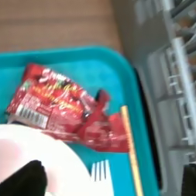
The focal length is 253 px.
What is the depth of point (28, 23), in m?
0.30
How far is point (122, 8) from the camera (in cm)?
31.6
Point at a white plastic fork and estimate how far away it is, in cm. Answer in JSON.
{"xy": [102, 180], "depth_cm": 28.3}
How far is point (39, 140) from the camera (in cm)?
24.8
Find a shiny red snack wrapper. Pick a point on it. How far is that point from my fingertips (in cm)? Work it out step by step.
Where the fingertips would meet: pixel (112, 173), depth ≈ 9.5 cm
Shiny red snack wrapper: pixel (66, 109), depth ≈ 27.3 cm
Forward = object depth - fingertip depth = 27.3 - 9.5 = 17.8 cm
Right of the fingertips ≈ -5.2 cm
Down from the fingertips ≈ -0.6 cm
Straight-line distance = sqrt(forward^2 + right^2 + down^2) = sqrt(17.8^2 + (-5.2)^2 + (-0.6)^2) = 18.6 cm
